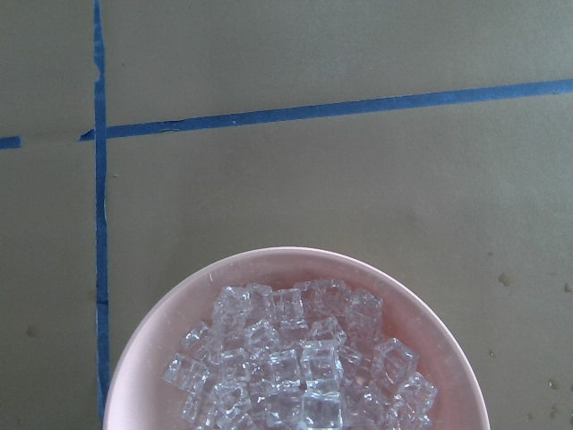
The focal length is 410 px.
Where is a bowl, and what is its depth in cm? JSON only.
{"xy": [141, 402], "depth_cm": 25.6}
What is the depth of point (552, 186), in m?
0.31
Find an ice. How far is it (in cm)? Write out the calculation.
Location: (320, 407)
Edges: (303, 409), (340, 409)
Apparent size = 340 - 303 = 37 px
True size: about 2.4 cm
Depth = focal length * true size / apparent size = 410 * 2.4 / 37 = 26.6 cm
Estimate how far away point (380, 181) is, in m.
0.32
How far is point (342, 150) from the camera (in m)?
0.33
